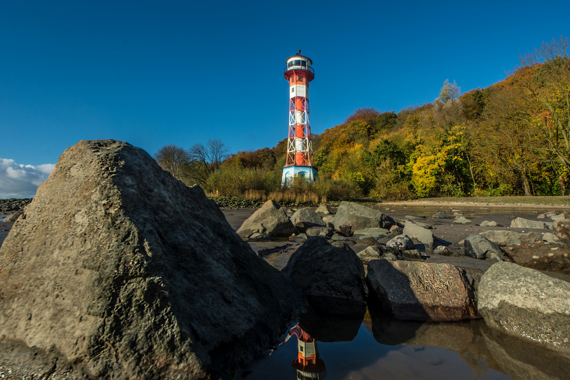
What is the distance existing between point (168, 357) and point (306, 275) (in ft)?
6.77

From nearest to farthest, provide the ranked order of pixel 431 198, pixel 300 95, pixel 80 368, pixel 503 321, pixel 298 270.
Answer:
pixel 80 368 < pixel 503 321 < pixel 298 270 < pixel 431 198 < pixel 300 95

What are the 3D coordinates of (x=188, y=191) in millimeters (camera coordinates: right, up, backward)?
(-894, -27, -3332)

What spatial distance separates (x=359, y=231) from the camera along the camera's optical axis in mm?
8697

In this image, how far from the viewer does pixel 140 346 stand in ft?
6.51

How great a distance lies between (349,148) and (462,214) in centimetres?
3545

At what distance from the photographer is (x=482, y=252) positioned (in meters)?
5.30

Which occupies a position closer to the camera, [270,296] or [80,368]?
[80,368]

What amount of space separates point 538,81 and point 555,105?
6.97 ft

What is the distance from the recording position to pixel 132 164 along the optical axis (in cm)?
271

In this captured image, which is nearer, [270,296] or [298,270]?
[270,296]

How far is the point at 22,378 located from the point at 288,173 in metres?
33.8

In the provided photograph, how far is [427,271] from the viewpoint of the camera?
3.32 meters

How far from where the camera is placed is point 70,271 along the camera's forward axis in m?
2.20

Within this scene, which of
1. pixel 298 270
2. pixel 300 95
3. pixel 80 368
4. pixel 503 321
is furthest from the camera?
pixel 300 95

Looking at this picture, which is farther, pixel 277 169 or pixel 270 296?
pixel 277 169

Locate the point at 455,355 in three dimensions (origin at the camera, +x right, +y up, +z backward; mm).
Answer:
(1291, -1249, -2329)

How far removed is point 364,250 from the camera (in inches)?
222

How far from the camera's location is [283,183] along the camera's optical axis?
31.0 metres

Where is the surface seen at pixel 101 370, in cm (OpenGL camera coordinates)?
(-100, -101, -192)

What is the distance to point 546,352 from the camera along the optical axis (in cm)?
227

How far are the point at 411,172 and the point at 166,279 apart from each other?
1339 inches

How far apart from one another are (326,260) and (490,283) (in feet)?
5.56
